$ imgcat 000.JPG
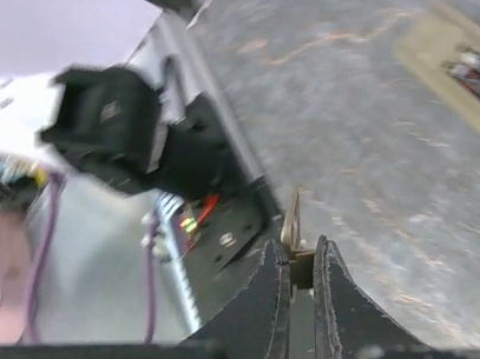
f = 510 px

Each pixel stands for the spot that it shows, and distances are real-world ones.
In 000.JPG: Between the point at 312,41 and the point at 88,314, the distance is 0.385 m.
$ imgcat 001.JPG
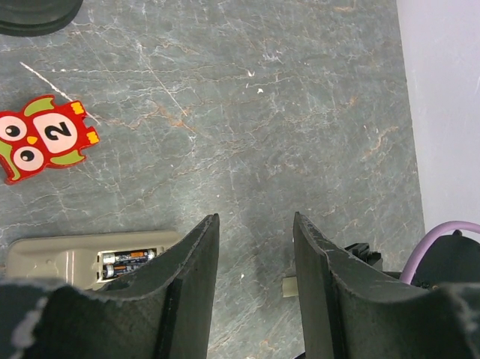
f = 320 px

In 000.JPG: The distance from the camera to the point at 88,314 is 0.592 m.
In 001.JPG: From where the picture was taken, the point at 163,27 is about 0.339 m away.
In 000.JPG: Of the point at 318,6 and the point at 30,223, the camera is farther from the point at 30,223.
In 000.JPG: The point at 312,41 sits 0.450 m from the camera.
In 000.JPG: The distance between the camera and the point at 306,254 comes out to 0.127 m.
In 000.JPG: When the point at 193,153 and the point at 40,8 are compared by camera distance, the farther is the point at 40,8.
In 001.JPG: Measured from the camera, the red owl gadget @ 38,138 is 0.243 m away.
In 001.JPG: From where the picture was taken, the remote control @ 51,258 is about 0.238 m away.
